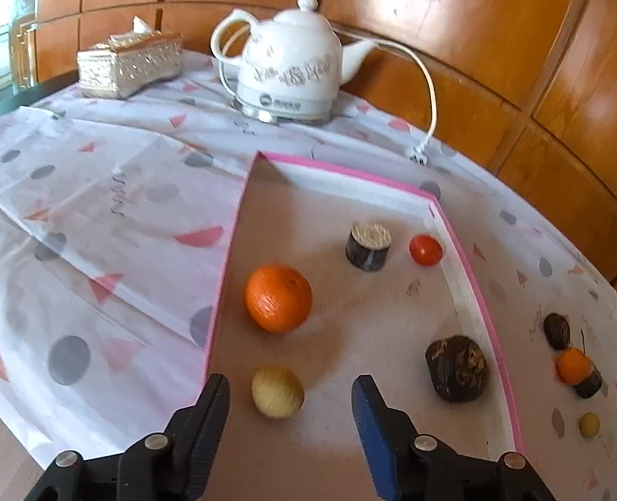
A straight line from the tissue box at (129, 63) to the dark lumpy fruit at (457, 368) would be 58 cm long.
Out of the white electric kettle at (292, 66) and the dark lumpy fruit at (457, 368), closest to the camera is the dark lumpy fruit.
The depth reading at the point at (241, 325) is 18 cm.
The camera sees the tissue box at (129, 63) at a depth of 38 cm.
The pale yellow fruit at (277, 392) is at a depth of 13 cm.
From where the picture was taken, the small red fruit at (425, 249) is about 25 cm away.
